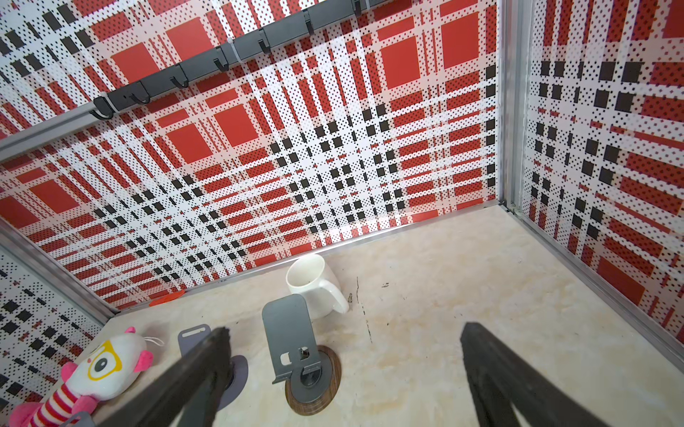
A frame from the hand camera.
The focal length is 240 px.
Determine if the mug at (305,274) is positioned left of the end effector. yes
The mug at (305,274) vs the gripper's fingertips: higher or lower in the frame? higher
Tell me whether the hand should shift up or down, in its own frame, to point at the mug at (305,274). down
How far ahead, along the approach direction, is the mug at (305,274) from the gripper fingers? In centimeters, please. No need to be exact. 32 cm
